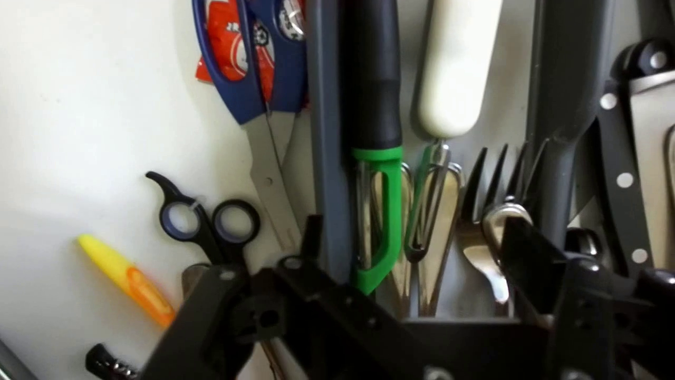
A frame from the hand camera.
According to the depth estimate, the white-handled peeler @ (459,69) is 17.4cm from the camera.
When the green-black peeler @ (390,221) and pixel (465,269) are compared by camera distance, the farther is pixel (465,269).
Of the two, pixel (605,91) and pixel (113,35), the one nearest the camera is pixel (605,91).
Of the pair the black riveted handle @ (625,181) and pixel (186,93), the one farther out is pixel (186,93).
